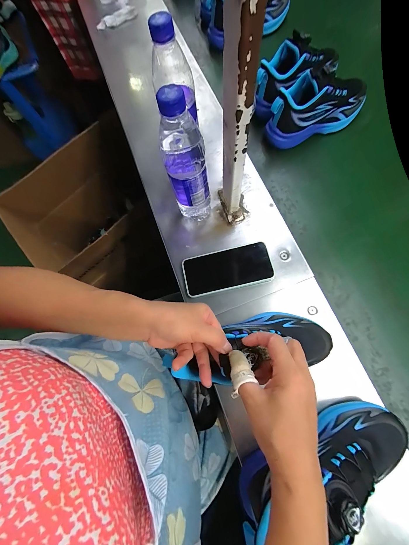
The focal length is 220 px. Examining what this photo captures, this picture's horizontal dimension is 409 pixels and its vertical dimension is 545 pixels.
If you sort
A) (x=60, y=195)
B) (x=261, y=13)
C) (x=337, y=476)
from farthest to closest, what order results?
(x=60, y=195) > (x=337, y=476) > (x=261, y=13)

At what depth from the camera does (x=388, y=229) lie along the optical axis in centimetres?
45.0

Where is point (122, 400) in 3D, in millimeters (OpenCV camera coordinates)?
(-86, 134, 228)

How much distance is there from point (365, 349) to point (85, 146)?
3.249 feet

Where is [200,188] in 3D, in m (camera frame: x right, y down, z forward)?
(-0.007, -0.134, 0.346)

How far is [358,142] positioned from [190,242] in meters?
0.434

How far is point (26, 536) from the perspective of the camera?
10.1cm

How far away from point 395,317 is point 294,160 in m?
0.377

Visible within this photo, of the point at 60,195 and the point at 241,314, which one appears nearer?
the point at 241,314

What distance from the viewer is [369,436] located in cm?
28.0

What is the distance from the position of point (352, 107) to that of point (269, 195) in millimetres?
263

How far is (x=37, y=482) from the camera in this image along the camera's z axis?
0.114 metres

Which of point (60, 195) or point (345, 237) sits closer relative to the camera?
point (345, 237)

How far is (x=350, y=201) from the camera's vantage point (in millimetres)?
462

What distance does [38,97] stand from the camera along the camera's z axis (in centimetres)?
107.0

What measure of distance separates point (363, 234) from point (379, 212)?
6.0cm

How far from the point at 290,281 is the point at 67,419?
364 mm

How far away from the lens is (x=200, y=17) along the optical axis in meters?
0.605

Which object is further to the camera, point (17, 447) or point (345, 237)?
point (345, 237)

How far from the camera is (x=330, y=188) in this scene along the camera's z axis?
1.529ft

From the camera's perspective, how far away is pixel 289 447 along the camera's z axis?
180 millimetres

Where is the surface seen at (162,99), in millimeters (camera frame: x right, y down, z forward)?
(-45, -184, 232)

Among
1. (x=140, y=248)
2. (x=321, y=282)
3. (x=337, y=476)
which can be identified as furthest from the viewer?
(x=140, y=248)
